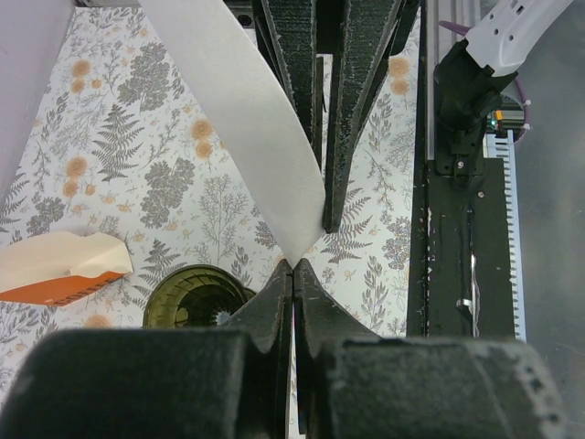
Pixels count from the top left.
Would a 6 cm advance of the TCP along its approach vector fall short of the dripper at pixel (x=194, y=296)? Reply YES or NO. YES
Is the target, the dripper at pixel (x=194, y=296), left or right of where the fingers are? left
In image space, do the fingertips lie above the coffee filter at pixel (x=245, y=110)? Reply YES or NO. NO
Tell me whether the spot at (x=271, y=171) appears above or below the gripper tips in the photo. above
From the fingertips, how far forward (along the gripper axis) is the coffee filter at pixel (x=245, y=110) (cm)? 1.1
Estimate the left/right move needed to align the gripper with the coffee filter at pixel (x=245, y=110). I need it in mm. left by 13
